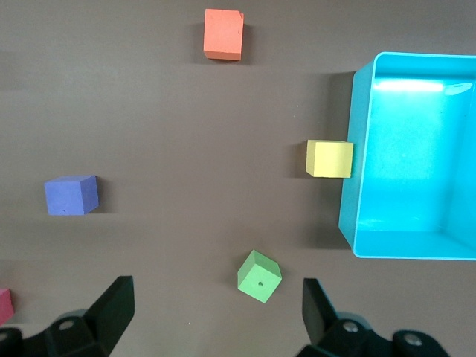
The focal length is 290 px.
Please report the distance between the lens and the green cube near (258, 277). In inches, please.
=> 20.9 inches
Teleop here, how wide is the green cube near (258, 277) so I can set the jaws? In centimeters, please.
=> 8.0 centimeters
